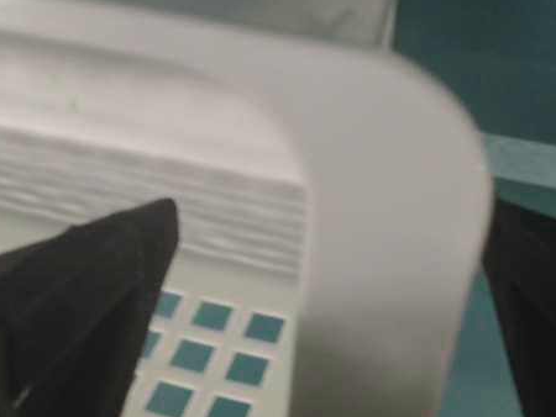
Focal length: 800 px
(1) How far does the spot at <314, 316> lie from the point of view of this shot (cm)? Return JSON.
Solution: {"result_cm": 8.5}
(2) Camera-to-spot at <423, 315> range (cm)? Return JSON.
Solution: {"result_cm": 7.6}
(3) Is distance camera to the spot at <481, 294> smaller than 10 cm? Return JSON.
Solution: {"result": false}
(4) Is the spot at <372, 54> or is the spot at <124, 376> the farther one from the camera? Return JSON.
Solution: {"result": "spot at <124, 376>"}
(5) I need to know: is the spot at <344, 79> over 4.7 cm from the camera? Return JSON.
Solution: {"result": true}
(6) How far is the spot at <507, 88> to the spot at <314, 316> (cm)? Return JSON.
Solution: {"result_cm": 11.6}
